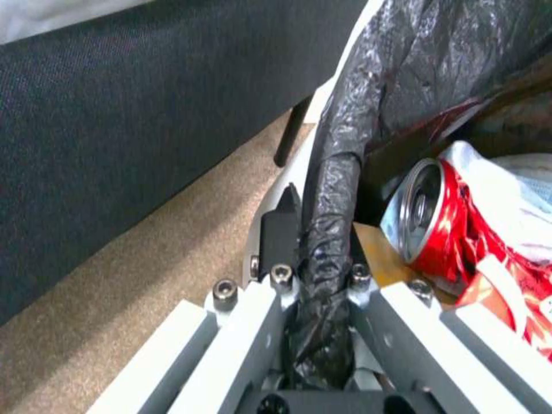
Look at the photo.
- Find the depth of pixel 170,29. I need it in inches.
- 6 inches.
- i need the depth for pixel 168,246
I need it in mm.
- Around 442 millimeters.
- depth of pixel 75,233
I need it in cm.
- Depth: 19 centimeters.
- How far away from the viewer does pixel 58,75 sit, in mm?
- 123 millimeters, roughly.
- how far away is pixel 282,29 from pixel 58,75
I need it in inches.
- Approximately 6 inches.
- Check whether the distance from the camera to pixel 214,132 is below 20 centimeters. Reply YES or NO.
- NO
